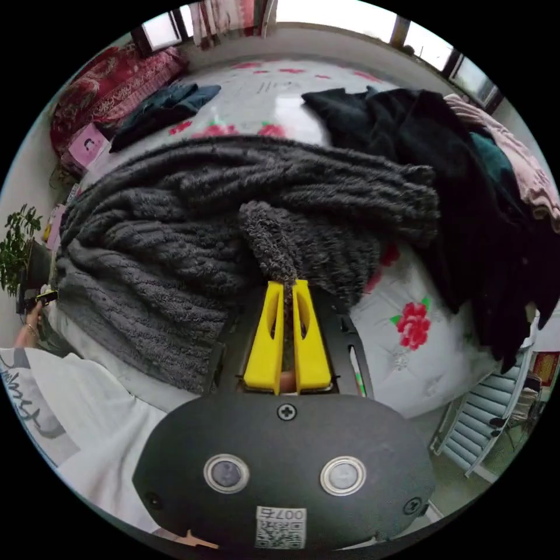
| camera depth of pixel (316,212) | 0.23 m |
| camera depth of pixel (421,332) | 0.25 m |
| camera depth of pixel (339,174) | 0.21 m |
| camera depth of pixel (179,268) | 0.24 m |
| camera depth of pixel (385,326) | 0.25 m |
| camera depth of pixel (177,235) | 0.24 m |
